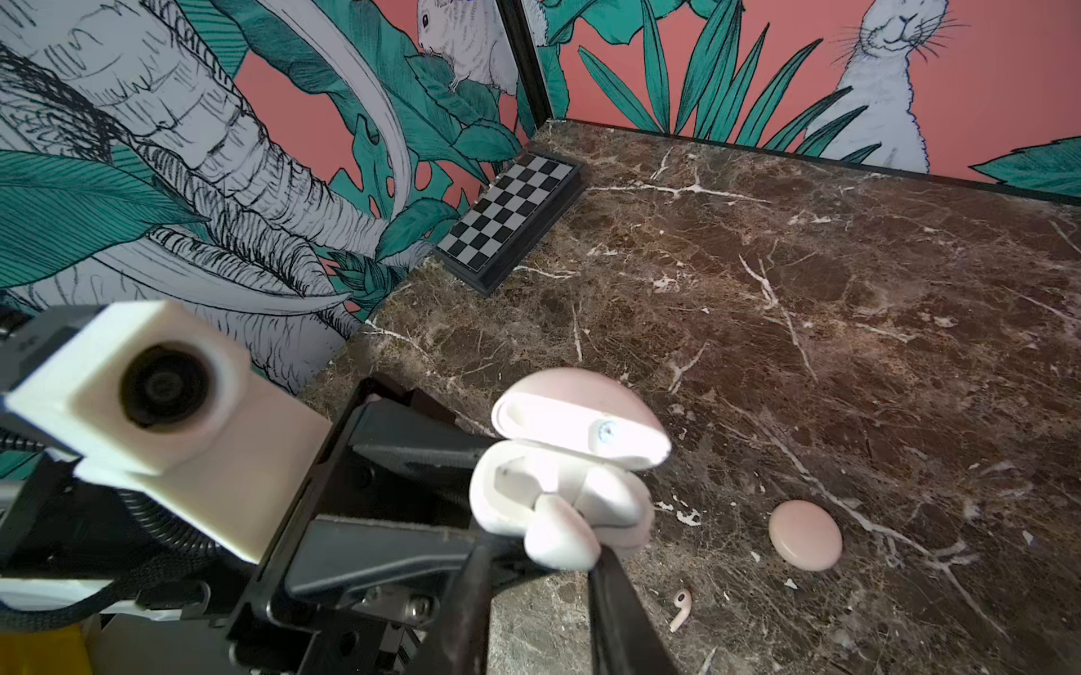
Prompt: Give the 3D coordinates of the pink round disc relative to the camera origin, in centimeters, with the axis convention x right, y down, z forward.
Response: (21.7, 13.8, 30.4)

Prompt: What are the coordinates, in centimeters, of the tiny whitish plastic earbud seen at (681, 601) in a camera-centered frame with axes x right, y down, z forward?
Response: (12.6, 20.3, 32.6)

